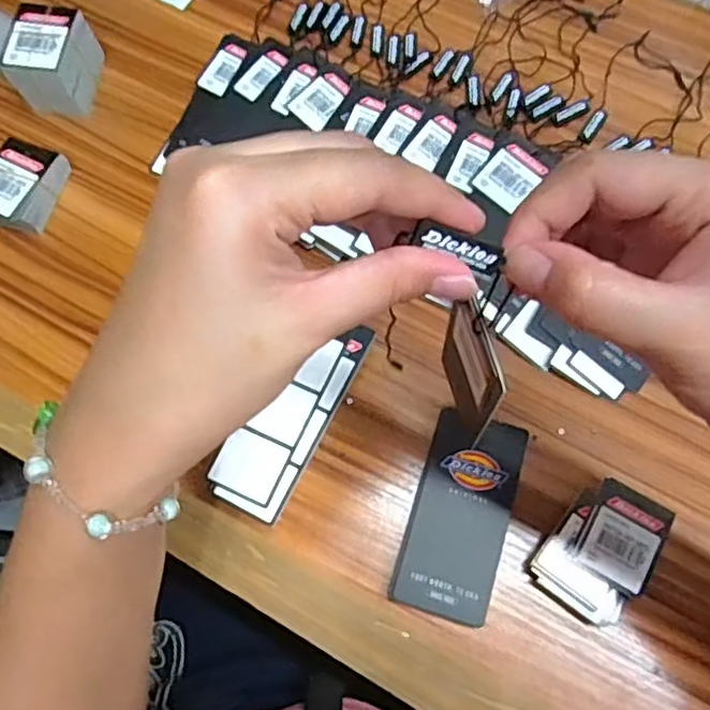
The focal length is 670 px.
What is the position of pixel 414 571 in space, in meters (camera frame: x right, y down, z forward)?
(0.032, 0.115, 0.353)

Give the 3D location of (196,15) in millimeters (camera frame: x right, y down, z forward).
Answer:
(-116, -249, 489)

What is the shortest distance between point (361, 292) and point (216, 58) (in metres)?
0.358

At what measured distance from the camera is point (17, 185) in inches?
16.43

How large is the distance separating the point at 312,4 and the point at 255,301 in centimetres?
39.8

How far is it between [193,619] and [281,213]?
14.61 inches

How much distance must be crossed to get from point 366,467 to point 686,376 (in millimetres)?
225

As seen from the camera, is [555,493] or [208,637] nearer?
[555,493]

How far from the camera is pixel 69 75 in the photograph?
43.1 cm

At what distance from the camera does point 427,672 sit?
1.129ft

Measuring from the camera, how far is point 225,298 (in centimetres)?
16.9

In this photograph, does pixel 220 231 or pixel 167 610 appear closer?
pixel 220 231

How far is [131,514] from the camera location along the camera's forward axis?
192 mm

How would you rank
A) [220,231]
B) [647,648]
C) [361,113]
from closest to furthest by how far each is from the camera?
1. [220,231]
2. [647,648]
3. [361,113]

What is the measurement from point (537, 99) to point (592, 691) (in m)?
0.365

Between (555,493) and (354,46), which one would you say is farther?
(354,46)

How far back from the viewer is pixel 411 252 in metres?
0.188

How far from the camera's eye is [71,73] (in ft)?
1.420

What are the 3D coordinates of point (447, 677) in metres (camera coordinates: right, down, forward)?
(0.048, 0.166, 0.343)

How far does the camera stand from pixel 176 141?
0.448m

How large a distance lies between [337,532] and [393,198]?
0.783 feet

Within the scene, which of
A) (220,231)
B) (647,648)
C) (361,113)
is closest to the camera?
(220,231)

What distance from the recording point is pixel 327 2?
49.1 cm
